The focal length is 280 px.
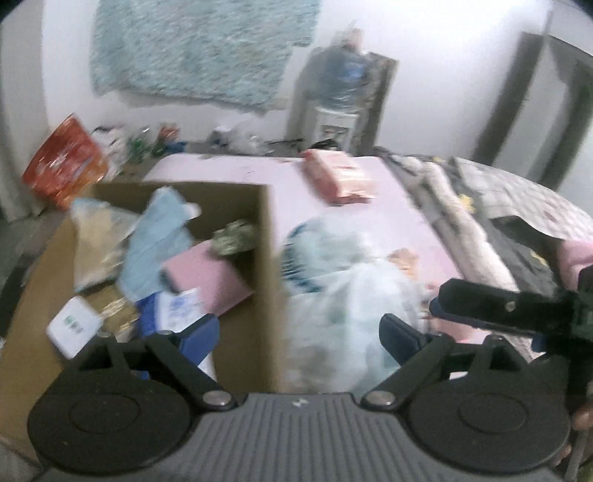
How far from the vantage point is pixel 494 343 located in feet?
0.248

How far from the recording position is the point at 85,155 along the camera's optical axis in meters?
0.974

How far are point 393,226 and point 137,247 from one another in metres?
0.478

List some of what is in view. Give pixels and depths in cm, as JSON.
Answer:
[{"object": "cardboard box", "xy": [268, 259], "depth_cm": 29.8}, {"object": "pink packet", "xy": [337, 176], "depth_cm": 57.4}, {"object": "small white packet", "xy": [72, 326], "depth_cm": 22.3}, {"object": "light blue cloth", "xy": [159, 241], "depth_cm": 32.7}, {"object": "crumpled white plastic bag", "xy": [333, 281], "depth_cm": 28.5}]

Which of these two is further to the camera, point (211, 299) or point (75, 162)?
point (75, 162)

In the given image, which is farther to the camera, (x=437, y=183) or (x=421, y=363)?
(x=437, y=183)

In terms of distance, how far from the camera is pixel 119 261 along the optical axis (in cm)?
31.4

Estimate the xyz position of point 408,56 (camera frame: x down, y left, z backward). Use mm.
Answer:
(-1273, -703, -1361)

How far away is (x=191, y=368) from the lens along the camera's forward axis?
7.3 centimetres

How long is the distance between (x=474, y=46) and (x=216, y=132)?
197.1 centimetres

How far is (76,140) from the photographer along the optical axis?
2.939 feet

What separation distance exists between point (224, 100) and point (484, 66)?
1959 millimetres

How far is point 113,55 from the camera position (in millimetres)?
977

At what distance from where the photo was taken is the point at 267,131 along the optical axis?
1679mm

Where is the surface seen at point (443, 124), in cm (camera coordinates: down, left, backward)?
(-100.4, -111.1, -178.3)

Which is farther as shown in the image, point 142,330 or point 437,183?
point 437,183

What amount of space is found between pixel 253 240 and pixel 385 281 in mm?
183

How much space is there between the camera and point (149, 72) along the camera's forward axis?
1.141 m
